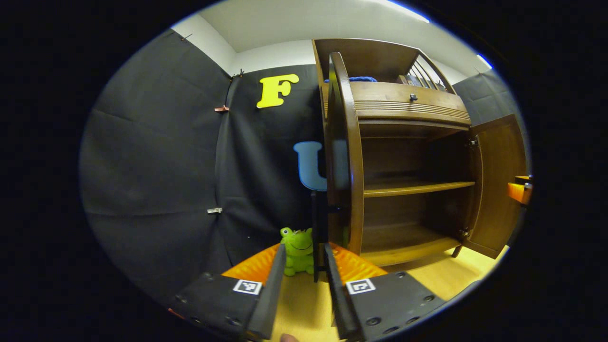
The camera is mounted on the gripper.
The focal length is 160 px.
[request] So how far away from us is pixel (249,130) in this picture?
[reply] 36.0 in
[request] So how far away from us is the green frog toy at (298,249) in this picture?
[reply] 20.1 in
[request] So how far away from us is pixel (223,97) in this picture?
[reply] 34.6 in
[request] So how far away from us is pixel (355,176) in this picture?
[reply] 4.5 in
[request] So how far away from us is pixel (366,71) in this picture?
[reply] 27.8 in
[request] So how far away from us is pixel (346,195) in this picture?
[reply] 5.2 in
